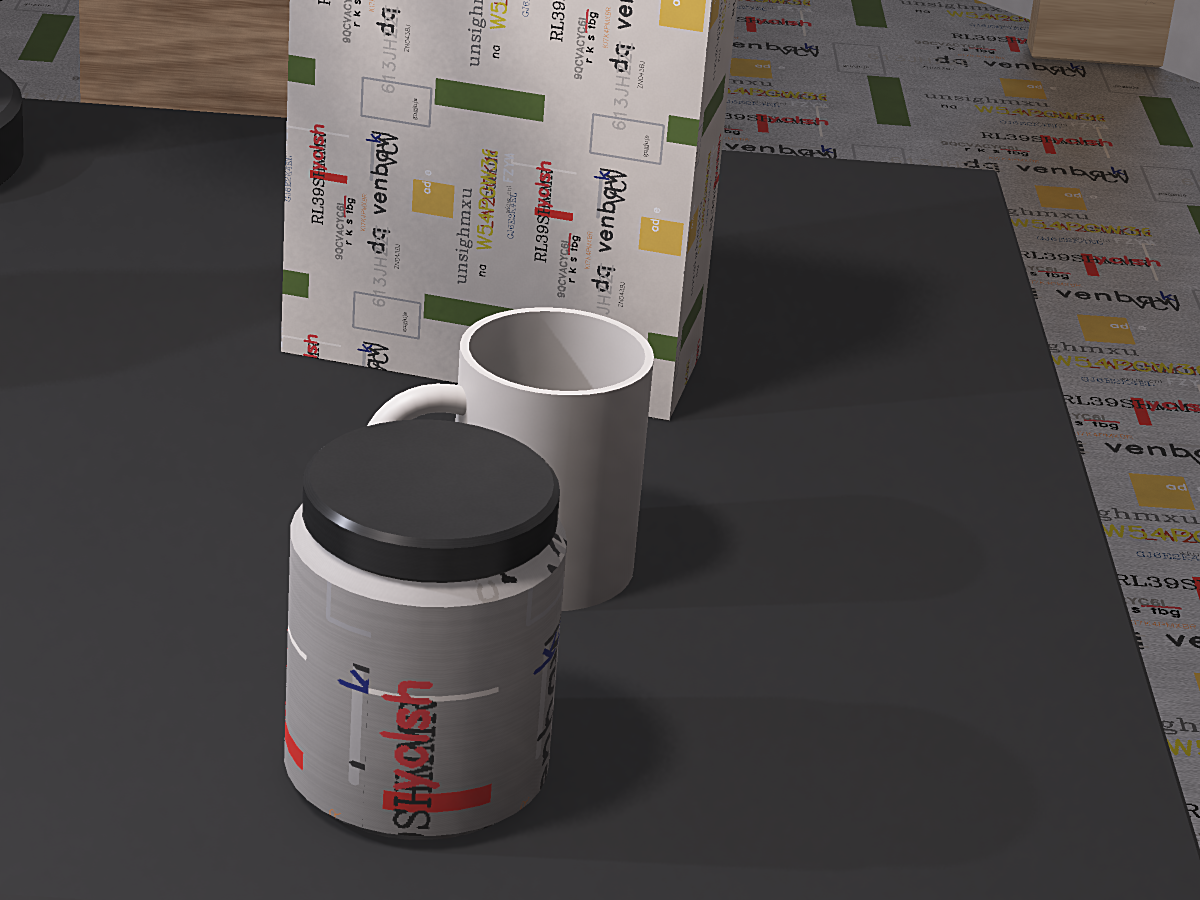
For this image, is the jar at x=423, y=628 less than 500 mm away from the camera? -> No.
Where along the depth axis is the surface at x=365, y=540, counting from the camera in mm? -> 820
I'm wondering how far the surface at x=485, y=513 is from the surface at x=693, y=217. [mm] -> 291
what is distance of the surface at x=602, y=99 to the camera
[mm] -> 1069
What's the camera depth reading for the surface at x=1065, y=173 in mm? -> 3315
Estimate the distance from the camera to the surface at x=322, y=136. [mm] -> 1103
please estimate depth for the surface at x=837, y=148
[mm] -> 3329
